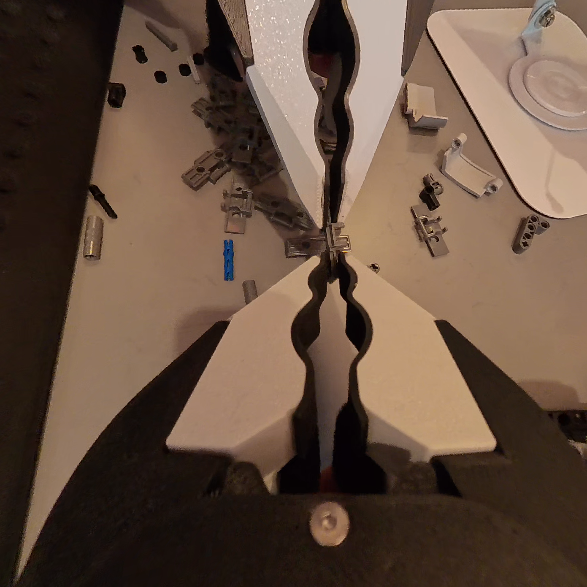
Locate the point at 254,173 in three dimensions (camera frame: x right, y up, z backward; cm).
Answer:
(-2.3, 7.6, -21.7)

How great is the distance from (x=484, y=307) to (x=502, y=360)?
0.03m

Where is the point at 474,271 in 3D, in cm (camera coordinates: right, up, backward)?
(11.6, 1.5, -20.5)

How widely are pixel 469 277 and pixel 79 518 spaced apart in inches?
8.28

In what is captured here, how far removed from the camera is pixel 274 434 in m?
0.07

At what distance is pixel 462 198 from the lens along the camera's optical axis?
22.5 centimetres

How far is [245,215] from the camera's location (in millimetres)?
208

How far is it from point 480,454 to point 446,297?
153mm

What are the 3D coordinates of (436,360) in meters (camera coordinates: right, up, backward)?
(0.035, -0.016, -0.079)

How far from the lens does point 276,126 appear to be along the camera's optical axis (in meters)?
0.13

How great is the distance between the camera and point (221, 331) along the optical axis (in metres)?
0.09

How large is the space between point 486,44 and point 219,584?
15.56 inches

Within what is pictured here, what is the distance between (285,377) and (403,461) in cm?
3.0

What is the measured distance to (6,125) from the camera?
200 mm

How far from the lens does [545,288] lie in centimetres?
20.3

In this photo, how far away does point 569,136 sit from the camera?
248mm

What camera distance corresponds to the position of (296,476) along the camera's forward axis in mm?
162
